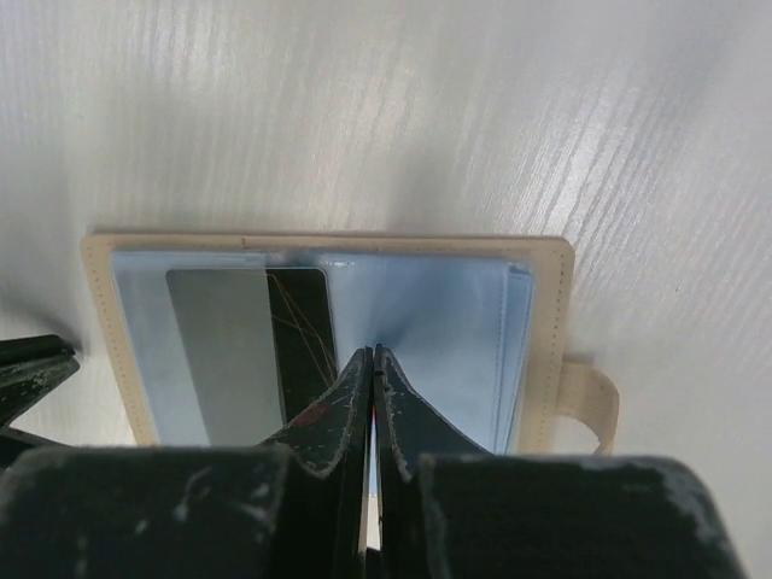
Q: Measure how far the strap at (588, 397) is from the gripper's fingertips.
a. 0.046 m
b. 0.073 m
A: b.
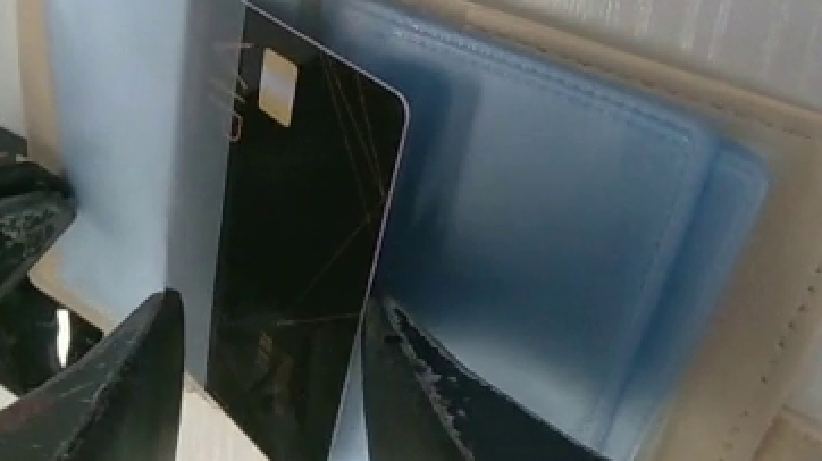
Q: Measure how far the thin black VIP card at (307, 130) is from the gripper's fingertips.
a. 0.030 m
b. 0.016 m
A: a.
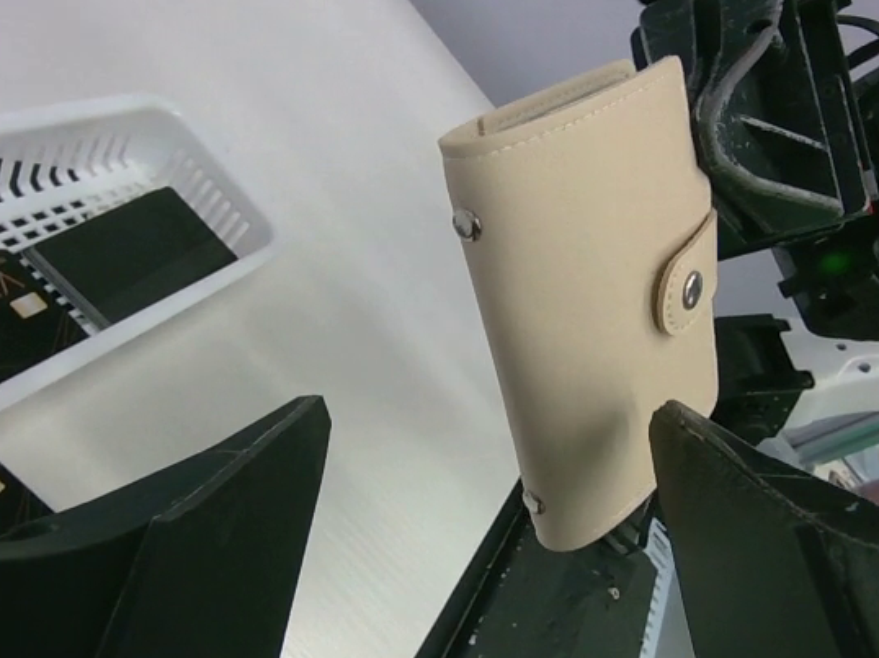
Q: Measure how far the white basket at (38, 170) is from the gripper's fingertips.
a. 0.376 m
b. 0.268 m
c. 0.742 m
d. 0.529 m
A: b.
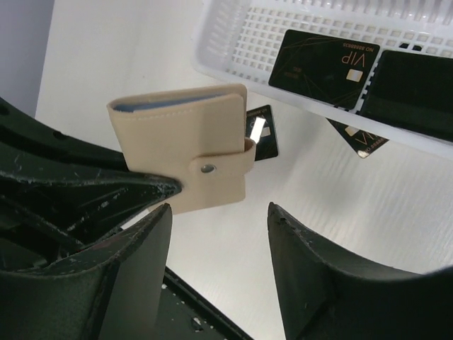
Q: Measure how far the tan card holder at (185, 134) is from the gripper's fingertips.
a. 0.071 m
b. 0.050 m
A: b.
